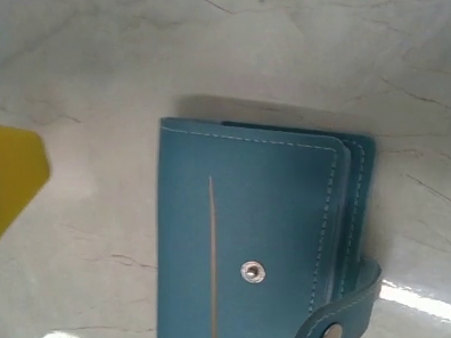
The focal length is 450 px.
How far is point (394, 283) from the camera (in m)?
0.161
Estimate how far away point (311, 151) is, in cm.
14.7
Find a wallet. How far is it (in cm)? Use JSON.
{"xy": [297, 285], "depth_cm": 16.3}
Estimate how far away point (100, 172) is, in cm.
21.1
